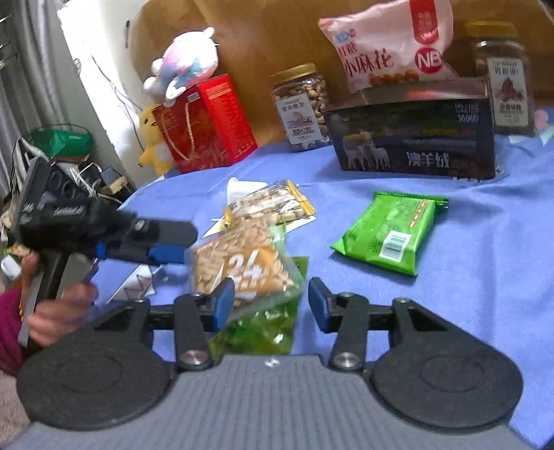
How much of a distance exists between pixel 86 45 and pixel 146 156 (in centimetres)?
54.8

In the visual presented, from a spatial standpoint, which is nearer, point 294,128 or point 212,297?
point 212,297

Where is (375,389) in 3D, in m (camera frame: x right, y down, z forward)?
(0.023, 0.037, 0.045)

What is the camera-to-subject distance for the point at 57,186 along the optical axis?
0.183 metres

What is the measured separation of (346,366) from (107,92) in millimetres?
1008

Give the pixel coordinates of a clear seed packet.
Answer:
(242,267)

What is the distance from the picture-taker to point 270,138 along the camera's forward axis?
1.900 feet

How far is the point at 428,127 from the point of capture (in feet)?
0.670

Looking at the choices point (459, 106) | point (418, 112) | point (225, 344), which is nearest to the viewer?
point (225, 344)

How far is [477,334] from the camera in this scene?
3.71 inches

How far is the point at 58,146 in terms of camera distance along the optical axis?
0.655 metres

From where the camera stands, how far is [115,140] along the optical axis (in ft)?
2.466

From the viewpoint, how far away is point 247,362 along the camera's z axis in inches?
2.21

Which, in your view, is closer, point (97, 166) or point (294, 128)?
point (294, 128)

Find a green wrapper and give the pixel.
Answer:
[267, 332]

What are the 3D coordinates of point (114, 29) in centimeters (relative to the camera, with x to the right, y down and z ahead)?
(-54.0, -66.3, 57.3)

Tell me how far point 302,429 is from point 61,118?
4.467 feet

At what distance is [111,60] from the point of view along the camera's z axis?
66.8 centimetres

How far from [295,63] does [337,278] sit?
44.6 centimetres
